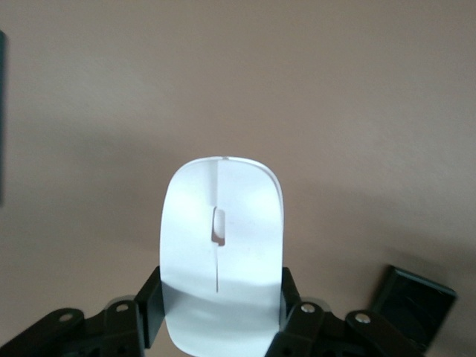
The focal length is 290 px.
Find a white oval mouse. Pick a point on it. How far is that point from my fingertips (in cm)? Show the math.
Where the fingertips would meet: pixel (222, 290), depth ≈ 16.4 cm
White oval mouse: pixel (222, 226), depth ≈ 13.6 cm
Forward = object depth - fingertip depth = 13.6 - 16.4 = -2.8 cm
Right of the fingertips ≈ 0.2 cm
Down from the fingertips ≈ -4.1 cm
Straight-line distance = sqrt(forward^2 + right^2 + down^2) = sqrt((-2.8)^2 + 0.2^2 + (-4.1)^2) = 5.0 cm
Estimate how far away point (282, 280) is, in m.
0.141
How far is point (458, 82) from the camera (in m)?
0.294
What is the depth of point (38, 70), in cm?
32.5
